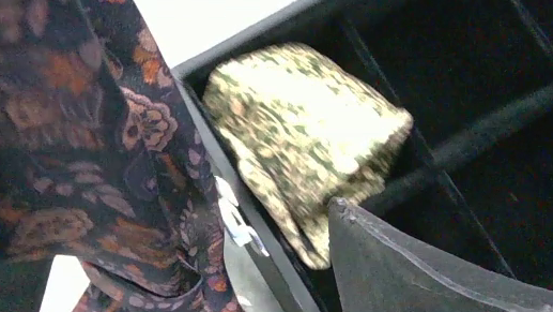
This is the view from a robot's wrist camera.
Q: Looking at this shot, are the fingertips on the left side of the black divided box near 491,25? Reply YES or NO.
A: YES
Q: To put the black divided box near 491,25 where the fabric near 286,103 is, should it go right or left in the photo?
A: left
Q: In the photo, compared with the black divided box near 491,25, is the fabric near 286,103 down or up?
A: down
